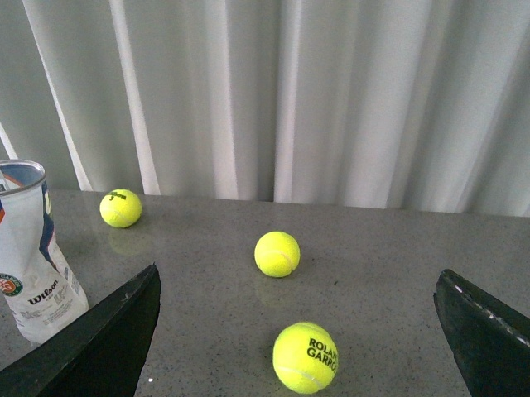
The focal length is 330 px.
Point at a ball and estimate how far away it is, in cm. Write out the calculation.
Position in the image: (304, 353)
Edges: (275, 372), (334, 343)
Apparent size = √((334 − 275)² + (372 − 343)²) = 66 px
Physical size ≈ 6.6 cm
Depth = focal length × physical size / apparent size = 330 × 6.6 / 66 = 33.0 cm
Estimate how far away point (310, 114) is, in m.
0.60
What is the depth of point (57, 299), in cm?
35.3
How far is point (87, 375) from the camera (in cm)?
6.6
